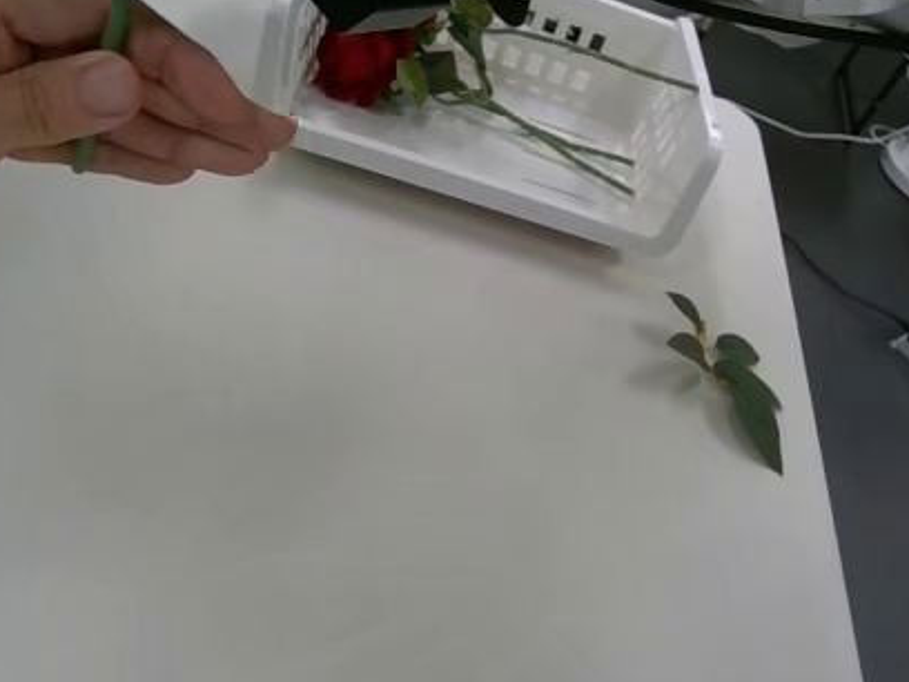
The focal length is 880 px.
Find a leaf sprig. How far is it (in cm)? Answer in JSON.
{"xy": [731, 362], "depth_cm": 68.4}
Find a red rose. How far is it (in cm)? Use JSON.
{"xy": [364, 70], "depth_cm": 74.6}
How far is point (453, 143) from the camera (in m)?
0.779
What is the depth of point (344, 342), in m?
0.586
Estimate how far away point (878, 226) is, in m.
2.587
